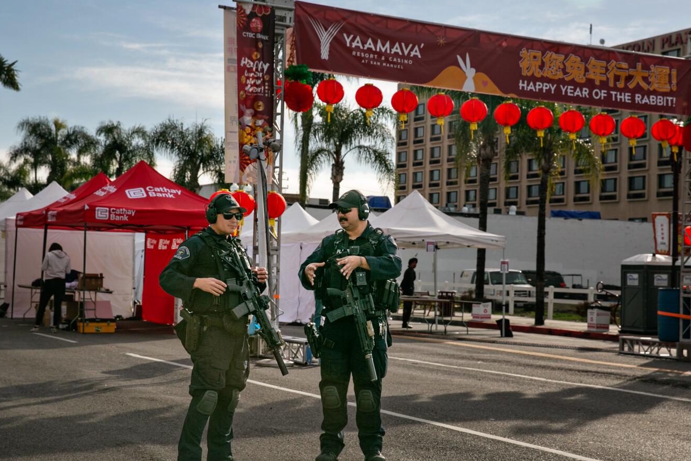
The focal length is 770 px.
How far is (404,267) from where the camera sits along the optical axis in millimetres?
47294

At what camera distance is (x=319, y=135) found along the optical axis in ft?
108

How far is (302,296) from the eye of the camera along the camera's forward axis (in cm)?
2174

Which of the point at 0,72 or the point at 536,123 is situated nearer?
the point at 536,123

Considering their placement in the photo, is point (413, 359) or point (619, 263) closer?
point (413, 359)

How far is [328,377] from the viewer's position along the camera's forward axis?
19.6ft

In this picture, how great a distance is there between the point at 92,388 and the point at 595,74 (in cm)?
1102

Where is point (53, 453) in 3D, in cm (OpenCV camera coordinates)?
(-235, 179, 620)

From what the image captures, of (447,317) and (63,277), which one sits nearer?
(63,277)

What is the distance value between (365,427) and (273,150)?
7.17m

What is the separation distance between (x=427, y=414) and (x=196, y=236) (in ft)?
12.2

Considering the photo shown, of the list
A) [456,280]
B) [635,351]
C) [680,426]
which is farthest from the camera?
[456,280]

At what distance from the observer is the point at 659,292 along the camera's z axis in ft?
50.4

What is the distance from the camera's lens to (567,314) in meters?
33.6

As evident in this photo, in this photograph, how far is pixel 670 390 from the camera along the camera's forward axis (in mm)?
10621

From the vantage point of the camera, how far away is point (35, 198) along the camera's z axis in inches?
916

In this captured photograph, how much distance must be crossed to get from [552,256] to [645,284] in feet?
108

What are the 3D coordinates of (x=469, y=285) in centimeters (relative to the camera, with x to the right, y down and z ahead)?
(561, 251, 3499)

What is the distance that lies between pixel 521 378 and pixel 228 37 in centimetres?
711

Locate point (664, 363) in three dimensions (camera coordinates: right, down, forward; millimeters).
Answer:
(5811, 2432, 14030)

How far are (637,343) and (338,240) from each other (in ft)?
42.2

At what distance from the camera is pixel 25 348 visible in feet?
45.7

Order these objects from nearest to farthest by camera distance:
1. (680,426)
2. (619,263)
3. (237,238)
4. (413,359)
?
(237,238) → (680,426) → (413,359) → (619,263)
